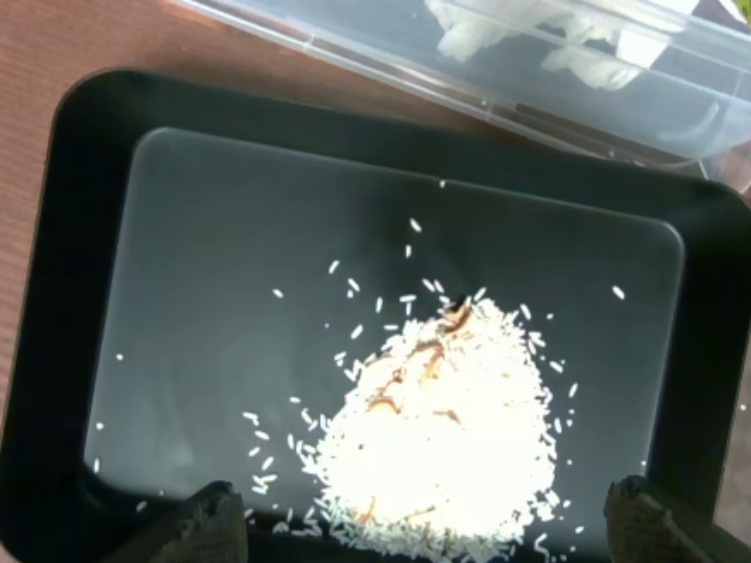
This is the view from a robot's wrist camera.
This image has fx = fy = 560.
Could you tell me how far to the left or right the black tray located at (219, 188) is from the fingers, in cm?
8.6 centimetres to the left.
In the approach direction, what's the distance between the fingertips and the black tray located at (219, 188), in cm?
It's 16.8 centimetres.
